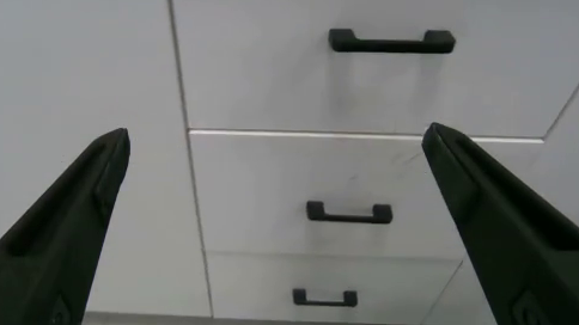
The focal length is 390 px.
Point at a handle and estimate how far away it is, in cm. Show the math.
Position in the image: (437, 43)
Opposite edges: (329, 40), (455, 42)
Span in the image = √((455 - 329)² + (42 - 40)²) = 126 px
Physical span ≈ 10.3 cm
Distance from the camera = focal length · physical span / span in the image = 390 · 10.3 / 126 = 31.9 cm
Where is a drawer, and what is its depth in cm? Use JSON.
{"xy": [530, 1], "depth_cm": 31.1}
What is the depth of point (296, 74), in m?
0.36
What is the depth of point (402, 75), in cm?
35.5
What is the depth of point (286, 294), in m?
0.59
